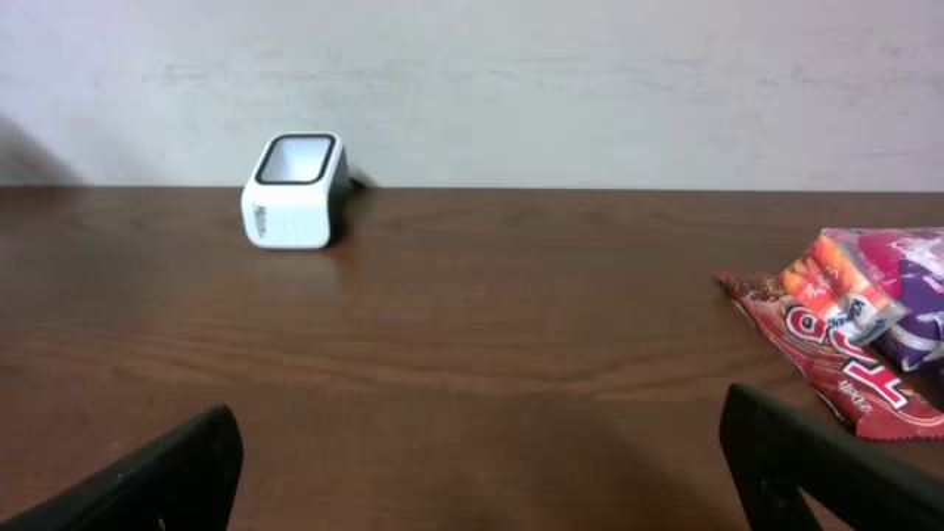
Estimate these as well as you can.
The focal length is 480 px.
Relative to the jaws, the side-to-side position of the red packet seen at column 876, row 404 is 23.8 cm right.
